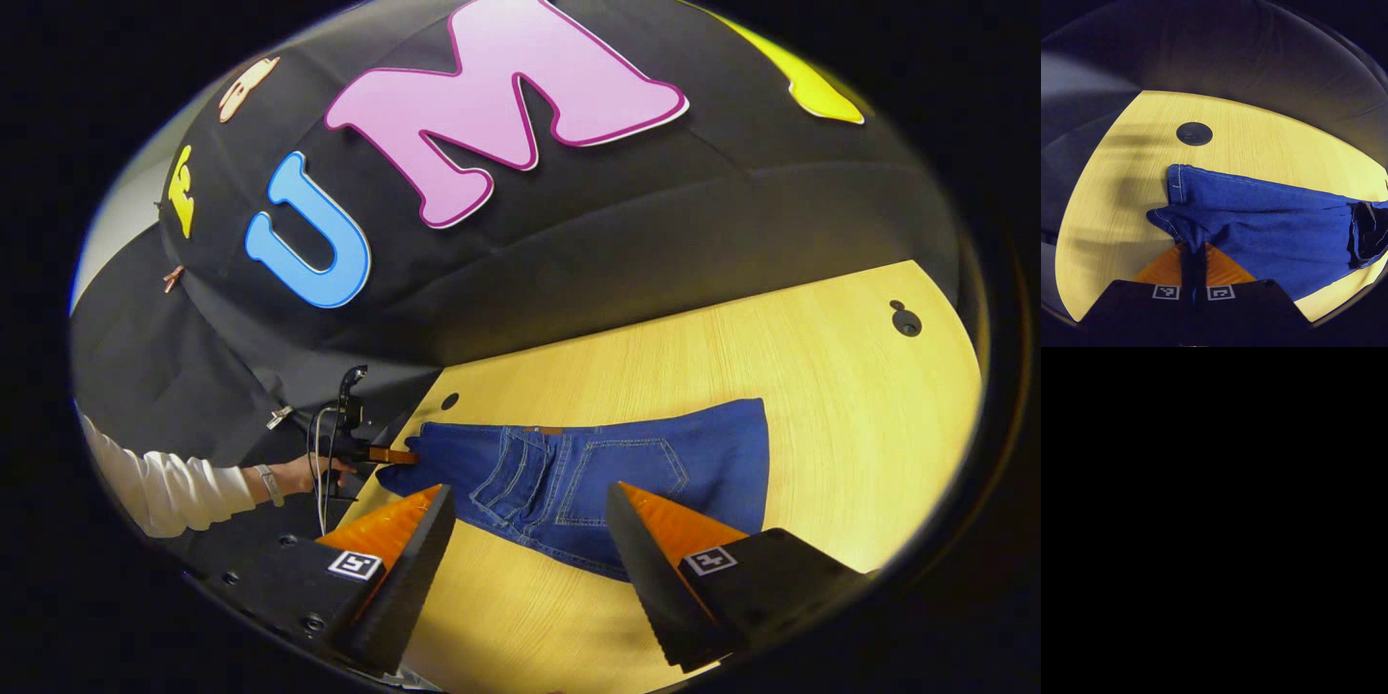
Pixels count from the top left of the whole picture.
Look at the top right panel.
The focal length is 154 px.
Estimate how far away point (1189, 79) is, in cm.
22.1
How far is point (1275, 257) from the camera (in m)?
0.13
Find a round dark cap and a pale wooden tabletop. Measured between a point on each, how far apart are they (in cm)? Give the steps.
Round dark cap: pixel (1194, 134), depth ≈ 23.3 cm
Pale wooden tabletop: pixel (1272, 145), depth ≈ 23.4 cm
Difference across the image ≈ 13.3 cm
Depth difference = 23.4 - 23.3 = 0.1 cm
Straight-line distance = √(difference across the image² + depth difference²) = √(13.3² + 0.1²) = 13.3 cm
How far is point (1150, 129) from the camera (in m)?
0.23
